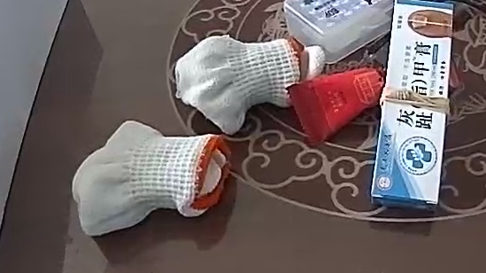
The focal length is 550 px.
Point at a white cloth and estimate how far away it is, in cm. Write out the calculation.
Pixel: (224, 75)
Edge pixels: (185, 103), (298, 43)
Apparent size = sqrt((298 - 185)^2 + (103 - 43)^2) = 128 px
Actual size: about 9.0 cm
Depth = focal length * actual size / apparent size = 550 * 9.0 / 128 = 38.7 cm
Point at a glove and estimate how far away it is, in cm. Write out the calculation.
Pixel: (140, 171)
Edge pixels: (72, 186), (227, 154)
Apparent size = sqrt((227 - 72)^2 + (186 - 154)^2) = 158 px
Actual size: about 10.2 cm
Depth = focal length * actual size / apparent size = 550 * 10.2 / 158 = 35.5 cm
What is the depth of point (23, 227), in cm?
36.1
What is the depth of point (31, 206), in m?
0.371
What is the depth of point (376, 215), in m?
0.339
